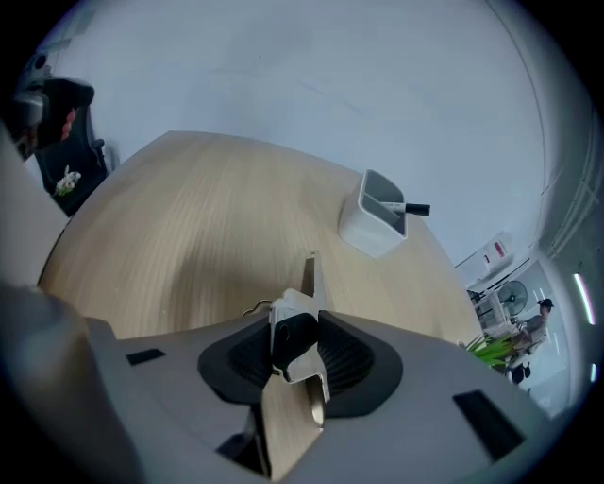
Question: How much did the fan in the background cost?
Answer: The photo can't tell me that.

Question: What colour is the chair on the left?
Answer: Black.

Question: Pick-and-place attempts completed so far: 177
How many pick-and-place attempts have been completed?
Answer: 177 pick-and-place attempts have been completed so far.

Question: Figure out whether the spot at (226, 160) or the table at (170, 236) is nearer the camera.
Answer: The table at (170, 236) is closer.

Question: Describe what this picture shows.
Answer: A wide-angle view past a gripper's fingers shows a light wooden table with a small white container holding a dark-capped pen, with a chair on the left and a fan and a person in a cap in the background on the right.

Question: Depth of the spot at (188, 181) from the viewer in millimetres?
Answer: 180 mm from the camera.

Question: Compared with the spot at (345, 308), is the spot at (323, 110) closer to the camera?
Answer: nope

Question: From the spot at (188, 181), how far is the table at (170, 236) in millimetres?
Answer: Roughly 110 mm in a straight line.

